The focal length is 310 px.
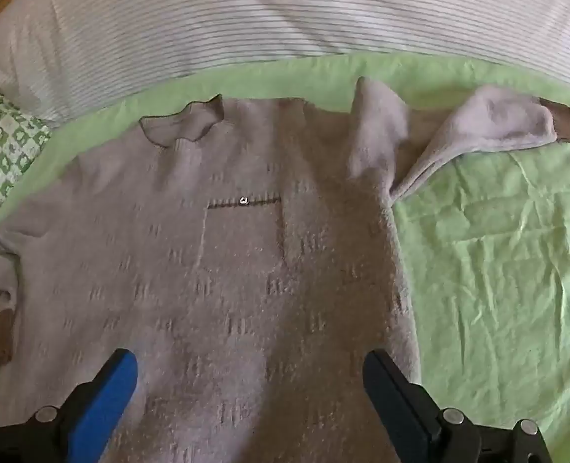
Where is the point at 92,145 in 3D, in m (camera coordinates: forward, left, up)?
(0.399, 0.297, 0.146)

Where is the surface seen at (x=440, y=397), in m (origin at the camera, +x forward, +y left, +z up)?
(0.180, -0.120, -0.117)

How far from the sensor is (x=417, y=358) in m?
0.185

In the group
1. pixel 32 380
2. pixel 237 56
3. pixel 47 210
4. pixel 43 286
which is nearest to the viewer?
pixel 32 380

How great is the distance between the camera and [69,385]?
0.179 meters

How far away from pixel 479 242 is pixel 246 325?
8.97 inches

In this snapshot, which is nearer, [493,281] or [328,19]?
[493,281]

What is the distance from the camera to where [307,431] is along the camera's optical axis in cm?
17.3

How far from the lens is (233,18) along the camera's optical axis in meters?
0.381

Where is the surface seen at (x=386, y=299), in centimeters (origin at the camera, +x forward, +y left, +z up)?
(21.5, -7.7, -4.9)

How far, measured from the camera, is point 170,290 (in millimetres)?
247

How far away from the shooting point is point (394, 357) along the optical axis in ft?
0.612

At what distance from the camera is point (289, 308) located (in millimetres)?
233

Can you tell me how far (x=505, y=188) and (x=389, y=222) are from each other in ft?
0.537

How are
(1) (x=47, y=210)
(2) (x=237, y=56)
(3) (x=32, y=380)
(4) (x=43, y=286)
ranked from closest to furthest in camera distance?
1. (3) (x=32, y=380)
2. (4) (x=43, y=286)
3. (1) (x=47, y=210)
4. (2) (x=237, y=56)

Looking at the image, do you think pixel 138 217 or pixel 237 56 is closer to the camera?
pixel 138 217

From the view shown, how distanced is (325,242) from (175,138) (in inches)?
9.87

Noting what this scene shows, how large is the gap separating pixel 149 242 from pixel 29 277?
16.5cm

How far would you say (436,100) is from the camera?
14.17 inches

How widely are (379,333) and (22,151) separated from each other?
0.719 metres

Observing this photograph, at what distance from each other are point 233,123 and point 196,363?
28.9cm

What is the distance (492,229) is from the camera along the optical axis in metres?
0.251

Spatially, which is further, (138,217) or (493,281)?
(138,217)
